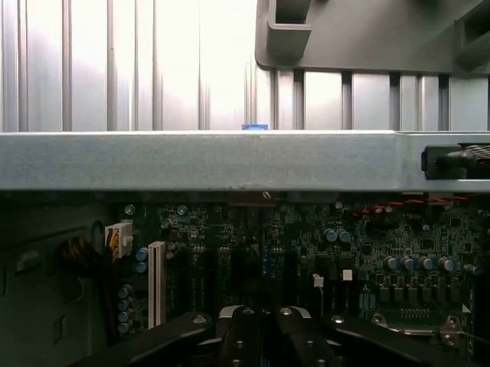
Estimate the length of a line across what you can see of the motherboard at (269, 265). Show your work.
True size ≈ 28.2 cm
Edge pixels: (117, 266), (483, 264)
Size in pixels = sqrt((483 - 117)^2 + (266 - 264)^2) = 366 px
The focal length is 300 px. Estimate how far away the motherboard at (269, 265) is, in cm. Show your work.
Depth = focal length * true size / size in pixels = 300 * 28.2 / 366 = 23.1 cm
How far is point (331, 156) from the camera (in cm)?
8.2
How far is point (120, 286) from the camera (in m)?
0.24
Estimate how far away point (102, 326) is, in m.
0.23
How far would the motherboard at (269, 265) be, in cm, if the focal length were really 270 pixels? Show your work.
Depth = focal length * true size / size in pixels = 270 * 28.2 / 366 = 20.8 cm
